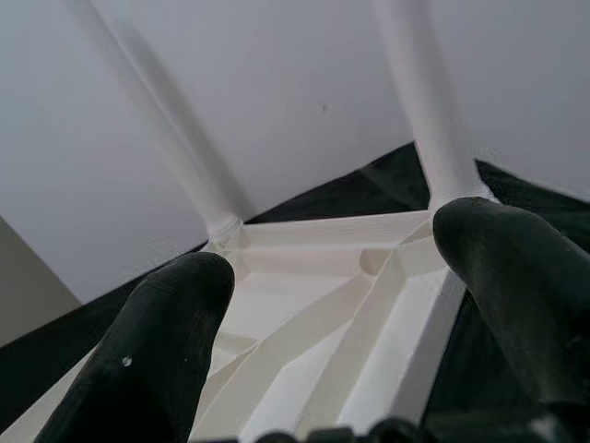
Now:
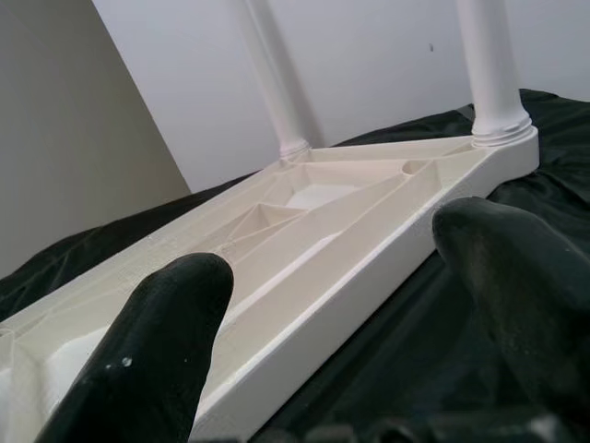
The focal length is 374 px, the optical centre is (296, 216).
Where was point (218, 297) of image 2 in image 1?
on the gripper
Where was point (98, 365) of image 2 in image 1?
on the gripper
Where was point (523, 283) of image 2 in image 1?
on the gripper
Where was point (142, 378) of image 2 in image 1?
on the gripper
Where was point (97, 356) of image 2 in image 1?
on the gripper
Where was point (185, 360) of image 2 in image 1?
on the gripper
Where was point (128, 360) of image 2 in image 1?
on the gripper
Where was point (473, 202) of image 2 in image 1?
on the gripper
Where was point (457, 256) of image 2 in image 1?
on the gripper
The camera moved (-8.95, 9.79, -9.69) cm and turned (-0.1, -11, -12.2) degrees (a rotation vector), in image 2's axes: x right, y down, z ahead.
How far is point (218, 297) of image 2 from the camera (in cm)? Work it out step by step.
Match in image 1: it moves with the camera, so can't triangulate
Depth by eye ≈ 9.2 cm
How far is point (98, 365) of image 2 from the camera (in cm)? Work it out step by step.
Match in image 1: it moves with the camera, so can't triangulate
Depth by eye ≈ 6.1 cm
